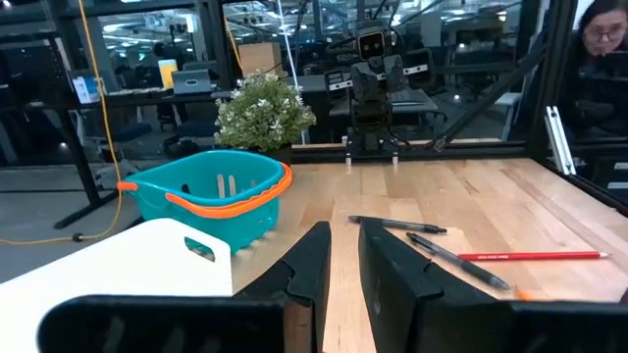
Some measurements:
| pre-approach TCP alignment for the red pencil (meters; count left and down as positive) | -0.209, +0.159 |
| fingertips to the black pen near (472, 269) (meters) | 0.305 |
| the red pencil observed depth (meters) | 0.377 |
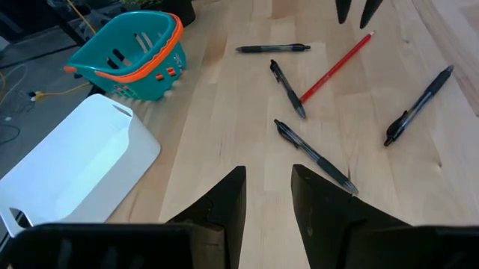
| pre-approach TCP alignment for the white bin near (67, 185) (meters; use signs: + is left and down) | +0.306, +0.161 |
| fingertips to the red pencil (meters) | 0.331 |
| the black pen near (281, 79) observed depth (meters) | 0.381 |
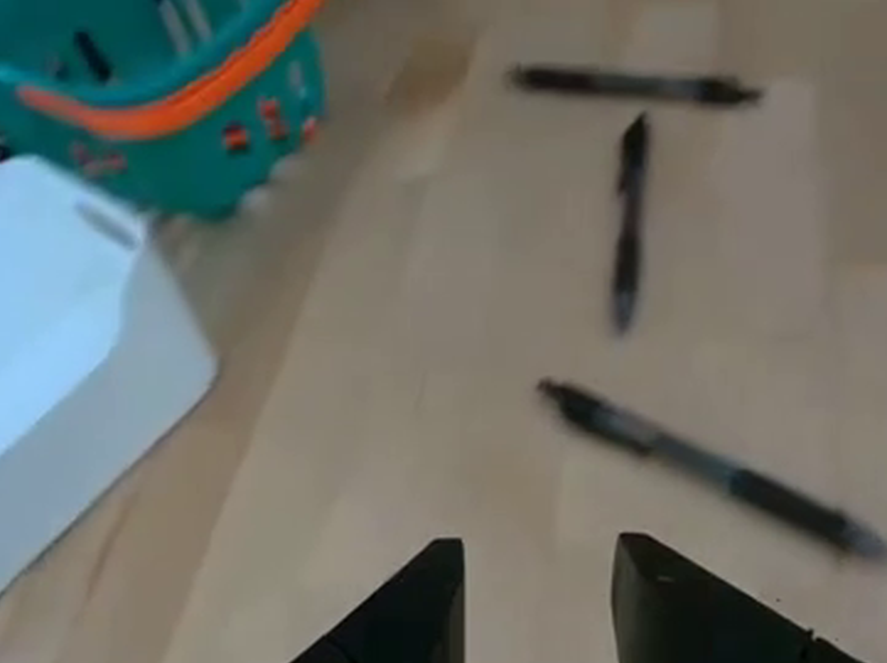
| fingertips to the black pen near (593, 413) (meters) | 0.210 |
